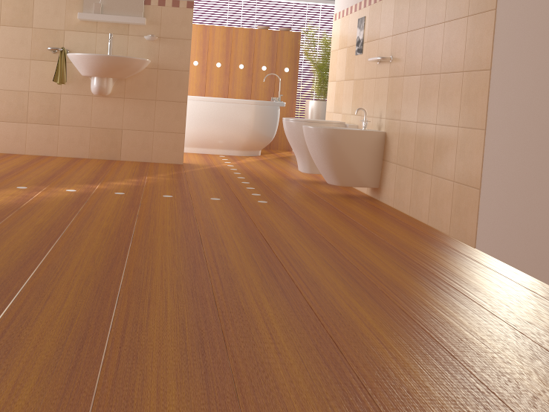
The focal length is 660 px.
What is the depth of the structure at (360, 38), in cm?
494.0
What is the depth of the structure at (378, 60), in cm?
434.6
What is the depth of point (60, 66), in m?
5.346
